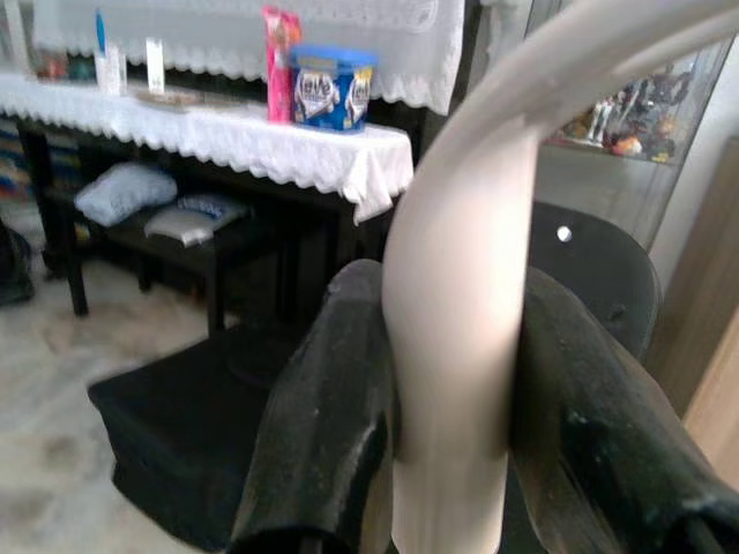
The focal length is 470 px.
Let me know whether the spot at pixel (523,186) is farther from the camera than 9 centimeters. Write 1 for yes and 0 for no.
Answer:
0
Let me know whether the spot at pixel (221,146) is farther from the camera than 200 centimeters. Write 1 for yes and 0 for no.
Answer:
0
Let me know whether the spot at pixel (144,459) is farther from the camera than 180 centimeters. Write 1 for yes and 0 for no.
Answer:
0
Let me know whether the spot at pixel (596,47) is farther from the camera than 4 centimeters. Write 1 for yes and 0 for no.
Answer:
1
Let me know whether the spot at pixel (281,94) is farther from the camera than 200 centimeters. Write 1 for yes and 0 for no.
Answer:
0
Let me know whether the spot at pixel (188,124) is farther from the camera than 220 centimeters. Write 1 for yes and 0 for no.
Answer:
0
